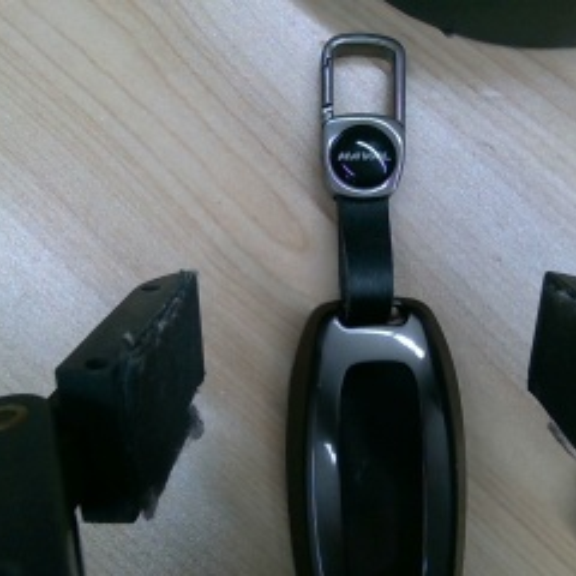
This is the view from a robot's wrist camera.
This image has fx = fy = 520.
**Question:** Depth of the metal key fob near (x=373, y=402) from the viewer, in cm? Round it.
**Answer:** 12cm

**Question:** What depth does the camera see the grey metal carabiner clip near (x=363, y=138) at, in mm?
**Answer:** 125mm

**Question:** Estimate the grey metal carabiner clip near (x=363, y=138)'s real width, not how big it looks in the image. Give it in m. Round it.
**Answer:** 0.02m

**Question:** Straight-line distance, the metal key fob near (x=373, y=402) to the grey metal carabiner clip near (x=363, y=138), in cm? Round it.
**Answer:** 6cm

